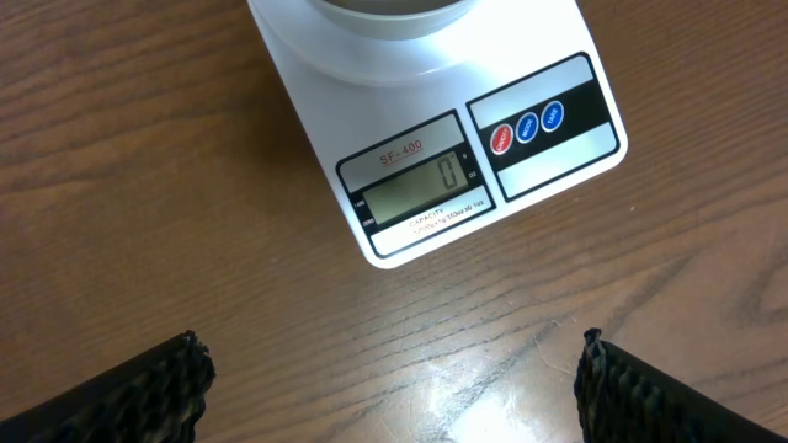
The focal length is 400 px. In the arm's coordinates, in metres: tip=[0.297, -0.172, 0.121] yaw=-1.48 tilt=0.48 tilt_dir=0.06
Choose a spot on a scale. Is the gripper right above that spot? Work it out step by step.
Scale: at (541, 172)
Going straight down, the gripper lands at: (391, 286)
Gap right in the image ≈ 0.077 m
Gap up in the image ≈ 0.062 m
Image right, in the arm's axes = (cos(yaw), sin(yaw)) = (cos(-1.48), sin(-1.48)) = (0.091, -0.996)
Image up, in the arm's axes = (-sin(yaw), cos(yaw)) = (0.996, 0.091)
Move = gap right × image right + gap up × image up = 0.077 × (0.091, -0.996) + 0.062 × (0.996, 0.091) = (0.069, -0.071) m
Goal = tip + move = (0.297, -0.172) + (0.069, -0.071) = (0.366, -0.243) m
Distance to move = √(0.069² + (-0.071)²) = 0.099 m
Lined up (within 0.02 m)? 0.099 ≥ 0.02, so no
